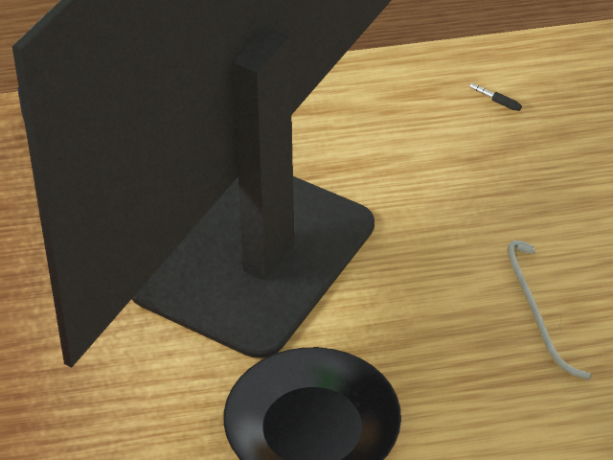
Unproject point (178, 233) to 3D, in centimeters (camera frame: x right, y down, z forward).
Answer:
(-11.3, 0.3, 167.2)

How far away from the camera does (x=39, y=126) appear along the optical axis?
139.0 cm

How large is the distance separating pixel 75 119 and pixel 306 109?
0.596 m

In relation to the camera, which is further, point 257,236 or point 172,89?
point 257,236

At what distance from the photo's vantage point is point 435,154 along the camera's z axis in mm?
1952

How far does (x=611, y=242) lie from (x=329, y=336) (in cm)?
30.4

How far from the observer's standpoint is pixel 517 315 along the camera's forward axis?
1.802 metres

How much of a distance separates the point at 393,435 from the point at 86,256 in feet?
1.106

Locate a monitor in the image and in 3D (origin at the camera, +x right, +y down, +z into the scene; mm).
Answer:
(169, 150), at (-116, -67, 1594)

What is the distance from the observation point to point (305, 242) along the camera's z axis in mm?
1855

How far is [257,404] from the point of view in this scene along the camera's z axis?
1720mm

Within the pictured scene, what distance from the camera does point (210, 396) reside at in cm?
173.9

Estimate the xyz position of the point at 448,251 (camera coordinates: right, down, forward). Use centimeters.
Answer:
(14.0, 2.1, 185.9)

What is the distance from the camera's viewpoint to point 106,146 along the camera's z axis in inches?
58.78

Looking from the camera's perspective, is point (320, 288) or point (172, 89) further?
point (320, 288)

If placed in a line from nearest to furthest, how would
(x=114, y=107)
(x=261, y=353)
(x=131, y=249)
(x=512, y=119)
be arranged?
(x=114, y=107) < (x=131, y=249) < (x=261, y=353) < (x=512, y=119)

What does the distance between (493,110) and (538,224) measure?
169mm

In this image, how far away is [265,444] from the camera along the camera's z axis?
1.695 metres
